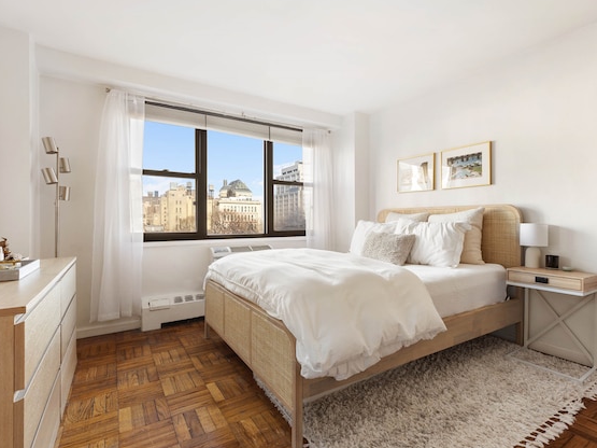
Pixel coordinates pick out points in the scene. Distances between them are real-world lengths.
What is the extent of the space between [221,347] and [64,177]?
7.06 feet

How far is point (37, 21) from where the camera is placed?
7.78 feet

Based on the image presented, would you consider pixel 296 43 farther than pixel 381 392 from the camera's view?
Yes

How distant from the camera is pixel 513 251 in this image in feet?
8.64

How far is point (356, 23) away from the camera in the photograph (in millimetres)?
2267

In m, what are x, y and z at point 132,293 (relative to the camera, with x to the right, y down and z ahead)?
(-1.62, 0.68, 3.16)

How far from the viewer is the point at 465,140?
3.08 meters

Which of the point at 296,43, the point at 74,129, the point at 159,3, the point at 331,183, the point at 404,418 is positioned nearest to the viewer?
the point at 404,418

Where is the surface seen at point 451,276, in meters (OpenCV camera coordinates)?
(1.09, 0.37, 2.18)

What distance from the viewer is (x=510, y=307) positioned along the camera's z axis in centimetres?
250

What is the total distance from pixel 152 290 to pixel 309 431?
2.44m

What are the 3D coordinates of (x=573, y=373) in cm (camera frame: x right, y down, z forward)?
(195, 105, 212)

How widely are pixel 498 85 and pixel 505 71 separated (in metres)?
0.12

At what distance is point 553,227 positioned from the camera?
8.03ft

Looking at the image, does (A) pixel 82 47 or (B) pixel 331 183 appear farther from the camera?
(B) pixel 331 183

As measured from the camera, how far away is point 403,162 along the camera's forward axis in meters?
3.73

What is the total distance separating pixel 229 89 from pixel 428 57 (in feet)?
6.76

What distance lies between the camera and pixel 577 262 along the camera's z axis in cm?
232

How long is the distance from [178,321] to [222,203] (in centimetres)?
145

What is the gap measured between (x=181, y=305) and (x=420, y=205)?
2.83m

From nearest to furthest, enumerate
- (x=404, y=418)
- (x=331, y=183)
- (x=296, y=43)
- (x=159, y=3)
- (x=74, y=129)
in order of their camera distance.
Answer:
(x=404, y=418) → (x=159, y=3) → (x=296, y=43) → (x=74, y=129) → (x=331, y=183)

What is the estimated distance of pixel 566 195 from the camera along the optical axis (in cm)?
236

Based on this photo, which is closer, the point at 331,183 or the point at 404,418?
the point at 404,418
